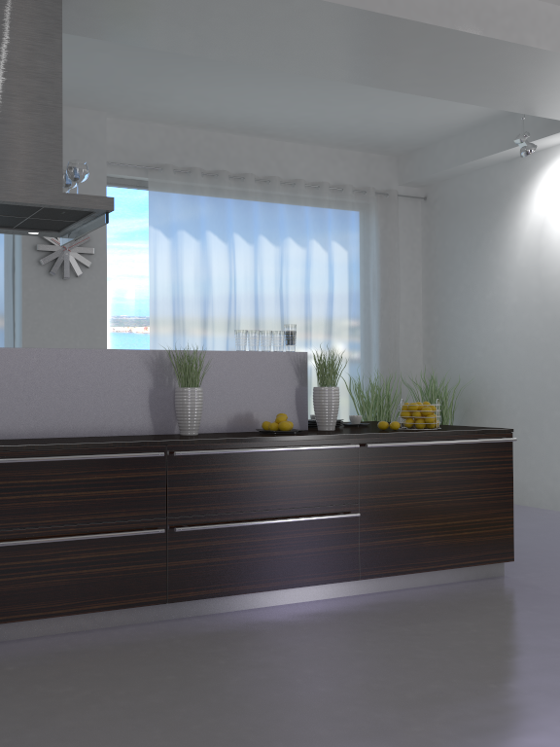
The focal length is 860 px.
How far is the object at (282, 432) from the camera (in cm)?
460.5
